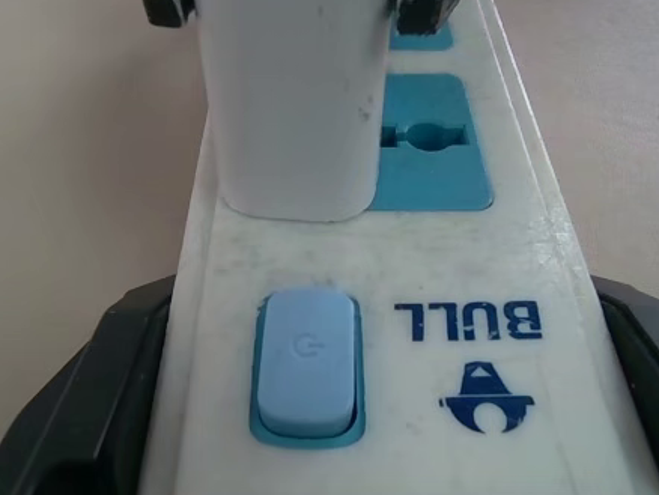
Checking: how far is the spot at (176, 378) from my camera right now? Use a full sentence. The spot at (176, 378) has a depth from the camera of 7.2 cm.
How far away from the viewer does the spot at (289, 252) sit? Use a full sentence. The camera sees the spot at (289, 252) at a depth of 8.4 cm.
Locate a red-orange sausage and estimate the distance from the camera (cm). I don't see any red-orange sausage in this image.
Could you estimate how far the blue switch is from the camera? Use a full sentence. Judging by eye, the blue switch is 6.9 cm from the camera.
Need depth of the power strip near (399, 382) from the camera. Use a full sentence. The camera is separated from the power strip near (399, 382) by 7.2 cm.
